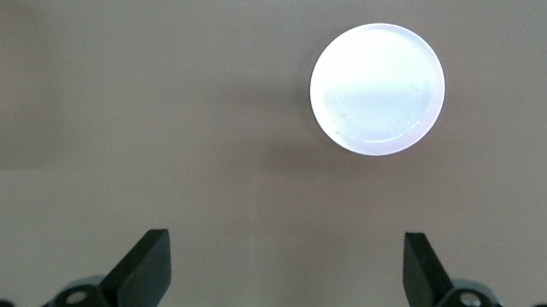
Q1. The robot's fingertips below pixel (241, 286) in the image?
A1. no

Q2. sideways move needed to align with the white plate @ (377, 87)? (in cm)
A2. 10.0 cm to the right

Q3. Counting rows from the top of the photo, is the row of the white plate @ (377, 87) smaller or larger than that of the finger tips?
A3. smaller

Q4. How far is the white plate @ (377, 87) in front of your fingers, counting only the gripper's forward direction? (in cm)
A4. 40.2 cm

